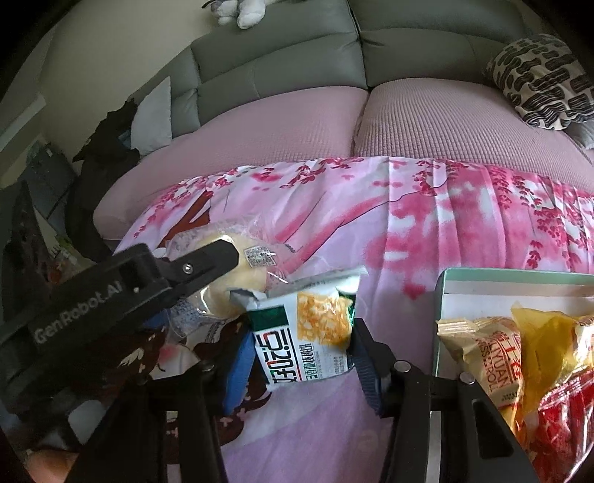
> Please tell me whether the green-rimmed box near (441, 293) or the point at (375, 227) is farther from the camera.
The more distant is the point at (375, 227).
> From this vantage point, how far off is the point at (170, 209)?
Approximately 0.331 meters.
> What is the depth value of the point at (432, 293)?
Maybe 0.140 meters.
> Is the point at (394, 108) nearer than 0.85 meters to the camera or not? (yes/no)
Yes.
> What distance separates the point at (170, 209) from the green-rimmed box near (441, 293)?
About 0.385 meters.
> For my depth test, please say which of the point at (169, 342) and the point at (187, 266) is the farther object.
The point at (169, 342), by depth.
